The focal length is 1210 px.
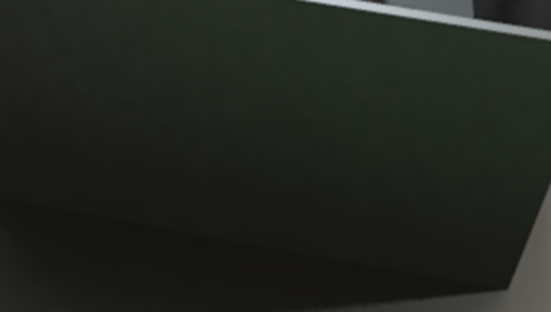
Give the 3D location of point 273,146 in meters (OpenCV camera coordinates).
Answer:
(-0.001, -0.007, 0.850)

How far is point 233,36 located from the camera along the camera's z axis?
79.2 cm

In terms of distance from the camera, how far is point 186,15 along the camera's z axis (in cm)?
78.4

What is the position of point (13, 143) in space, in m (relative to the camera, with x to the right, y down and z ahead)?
(-0.190, -0.009, 0.868)

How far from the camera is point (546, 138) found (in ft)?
2.71

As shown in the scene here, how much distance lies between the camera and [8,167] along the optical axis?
0.88 meters

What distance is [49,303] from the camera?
0.84 meters

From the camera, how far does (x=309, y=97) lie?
82.0cm

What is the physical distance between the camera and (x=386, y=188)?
0.87 m

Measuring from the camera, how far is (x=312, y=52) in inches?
31.33

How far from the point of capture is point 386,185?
0.86 metres
